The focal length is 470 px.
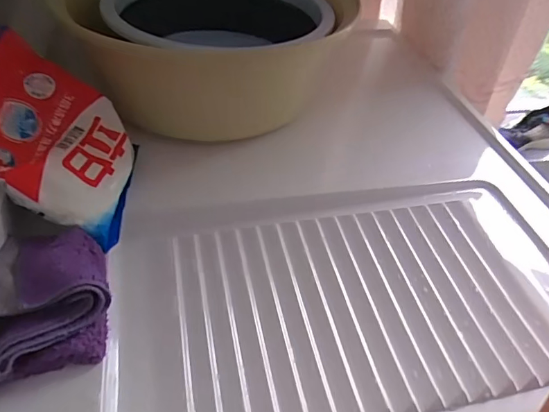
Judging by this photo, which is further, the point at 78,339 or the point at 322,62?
the point at 322,62

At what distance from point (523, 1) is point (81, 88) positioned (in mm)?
668

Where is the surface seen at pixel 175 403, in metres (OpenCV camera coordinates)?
(-0.081, 0.159, 0.387)

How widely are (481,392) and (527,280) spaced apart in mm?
135

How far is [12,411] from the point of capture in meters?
0.325

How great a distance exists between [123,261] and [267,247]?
0.472 feet

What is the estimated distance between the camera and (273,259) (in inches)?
18.75

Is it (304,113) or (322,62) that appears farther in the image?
(304,113)

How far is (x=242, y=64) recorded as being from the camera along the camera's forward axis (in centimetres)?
45.6

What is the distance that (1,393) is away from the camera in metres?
0.330

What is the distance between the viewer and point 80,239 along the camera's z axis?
406mm

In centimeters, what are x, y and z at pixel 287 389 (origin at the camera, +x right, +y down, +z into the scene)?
(1.0, 14.7, 38.5)

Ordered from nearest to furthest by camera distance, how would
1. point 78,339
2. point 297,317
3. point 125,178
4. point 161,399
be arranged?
1. point 78,339
2. point 161,399
3. point 297,317
4. point 125,178

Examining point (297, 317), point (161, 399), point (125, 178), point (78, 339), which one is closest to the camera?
point (78, 339)

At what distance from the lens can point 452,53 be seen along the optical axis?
0.709m

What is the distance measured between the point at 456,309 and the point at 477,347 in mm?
38

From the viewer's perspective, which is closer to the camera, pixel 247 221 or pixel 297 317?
pixel 297 317

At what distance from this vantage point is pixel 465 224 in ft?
1.708

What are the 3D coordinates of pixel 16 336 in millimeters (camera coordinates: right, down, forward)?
(-184, 92, 337)

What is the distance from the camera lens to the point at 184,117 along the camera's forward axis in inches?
20.79

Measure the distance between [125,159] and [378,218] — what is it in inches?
10.97

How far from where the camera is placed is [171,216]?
0.494 metres

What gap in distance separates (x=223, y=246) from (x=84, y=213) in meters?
0.143
